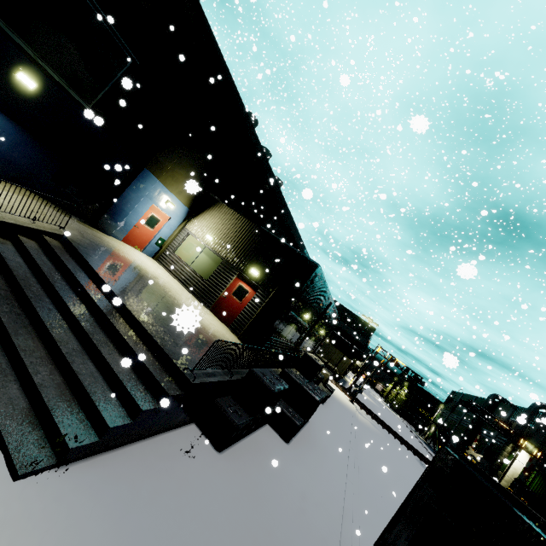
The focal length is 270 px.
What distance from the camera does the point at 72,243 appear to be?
8320mm

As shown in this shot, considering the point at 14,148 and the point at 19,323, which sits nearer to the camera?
the point at 19,323

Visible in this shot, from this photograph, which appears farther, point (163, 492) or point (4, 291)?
point (4, 291)

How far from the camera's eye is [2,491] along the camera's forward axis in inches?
129

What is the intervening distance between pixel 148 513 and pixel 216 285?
1042cm

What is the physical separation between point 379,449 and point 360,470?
391 inches

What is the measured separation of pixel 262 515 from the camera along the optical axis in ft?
19.5

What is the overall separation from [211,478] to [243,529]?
1.11m

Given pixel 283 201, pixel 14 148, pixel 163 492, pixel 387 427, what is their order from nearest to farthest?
1. pixel 163 492
2. pixel 14 148
3. pixel 283 201
4. pixel 387 427

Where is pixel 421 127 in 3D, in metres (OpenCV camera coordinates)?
(0.75, -0.73, 1.37)

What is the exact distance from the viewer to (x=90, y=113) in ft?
7.89

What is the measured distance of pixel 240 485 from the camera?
6.32m

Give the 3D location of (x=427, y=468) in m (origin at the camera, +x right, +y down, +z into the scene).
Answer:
(3.10, 3.91, 5.46)

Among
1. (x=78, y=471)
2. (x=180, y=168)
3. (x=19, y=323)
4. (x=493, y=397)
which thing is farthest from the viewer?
(x=493, y=397)

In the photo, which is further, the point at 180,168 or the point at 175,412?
the point at 180,168

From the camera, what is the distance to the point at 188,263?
601 inches

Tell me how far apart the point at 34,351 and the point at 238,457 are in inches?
212

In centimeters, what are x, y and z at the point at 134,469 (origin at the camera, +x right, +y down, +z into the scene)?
(-242, 343, 477)

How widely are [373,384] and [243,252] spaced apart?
90.9ft

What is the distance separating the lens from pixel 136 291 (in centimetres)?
858

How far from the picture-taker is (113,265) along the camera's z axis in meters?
9.26

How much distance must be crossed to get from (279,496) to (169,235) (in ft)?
43.8

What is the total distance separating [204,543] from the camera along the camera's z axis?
4465 mm
